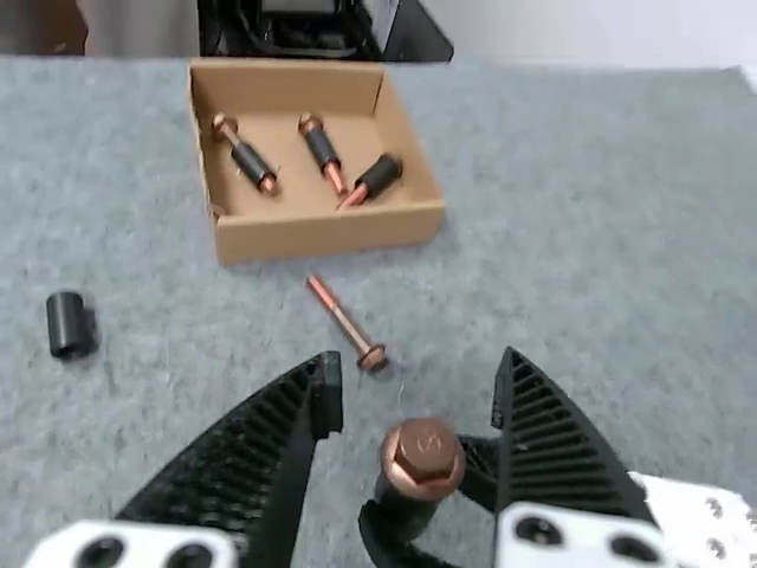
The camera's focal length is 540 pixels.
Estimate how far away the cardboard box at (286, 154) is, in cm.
38.7
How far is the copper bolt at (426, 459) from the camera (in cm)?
14.3
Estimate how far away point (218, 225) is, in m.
0.311
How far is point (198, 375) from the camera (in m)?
0.320
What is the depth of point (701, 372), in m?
0.374
